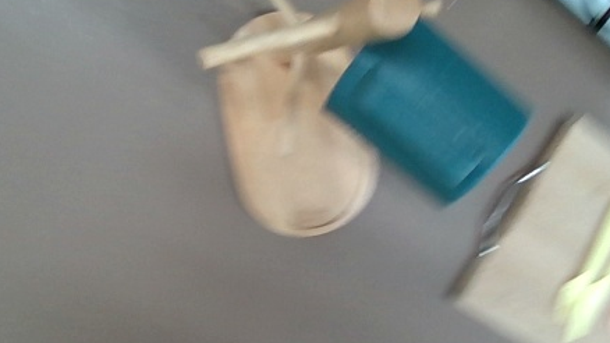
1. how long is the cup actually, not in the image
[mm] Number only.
93
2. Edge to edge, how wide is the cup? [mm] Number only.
66
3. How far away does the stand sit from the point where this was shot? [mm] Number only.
523
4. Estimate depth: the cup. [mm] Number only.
278
